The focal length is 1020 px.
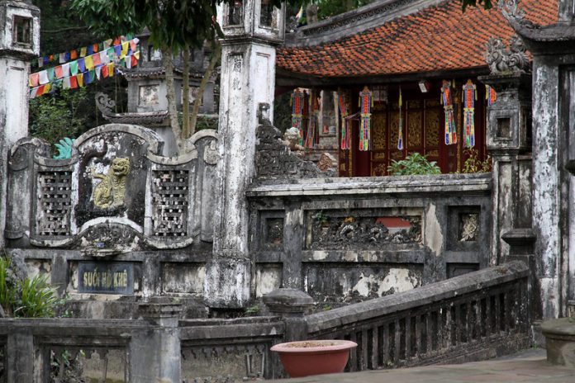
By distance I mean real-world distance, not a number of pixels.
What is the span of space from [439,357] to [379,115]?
44.3 feet

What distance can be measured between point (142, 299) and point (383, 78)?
8625 mm

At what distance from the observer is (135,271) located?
15438 mm

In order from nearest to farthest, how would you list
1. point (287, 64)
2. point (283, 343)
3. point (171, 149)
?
1. point (283, 343)
2. point (287, 64)
3. point (171, 149)

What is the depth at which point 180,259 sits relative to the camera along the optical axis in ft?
49.3

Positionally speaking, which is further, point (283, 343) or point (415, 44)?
point (415, 44)

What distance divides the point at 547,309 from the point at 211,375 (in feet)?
14.9

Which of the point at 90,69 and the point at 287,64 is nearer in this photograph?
the point at 287,64

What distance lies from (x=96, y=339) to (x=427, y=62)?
13698mm

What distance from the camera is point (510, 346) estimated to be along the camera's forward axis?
11.5 meters

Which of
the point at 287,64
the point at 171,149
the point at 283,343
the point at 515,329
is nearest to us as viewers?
the point at 283,343

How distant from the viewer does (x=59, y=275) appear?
16.0m

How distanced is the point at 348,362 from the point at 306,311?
0.64 meters

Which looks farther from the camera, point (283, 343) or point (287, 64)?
point (287, 64)

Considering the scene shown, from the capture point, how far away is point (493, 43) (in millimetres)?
12367

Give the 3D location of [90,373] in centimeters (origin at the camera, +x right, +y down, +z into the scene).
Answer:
(-182, 168, 948)

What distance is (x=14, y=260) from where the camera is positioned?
11734mm

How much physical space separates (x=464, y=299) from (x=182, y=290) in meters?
5.20

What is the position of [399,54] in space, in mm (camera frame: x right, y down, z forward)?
(2401, -2950, 21984)

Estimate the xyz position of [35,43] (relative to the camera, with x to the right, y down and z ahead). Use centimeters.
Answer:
(-411, -242, 1675)

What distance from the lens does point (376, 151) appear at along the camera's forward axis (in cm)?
2367

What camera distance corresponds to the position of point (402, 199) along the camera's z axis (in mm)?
13047

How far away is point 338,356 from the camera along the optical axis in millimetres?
8852
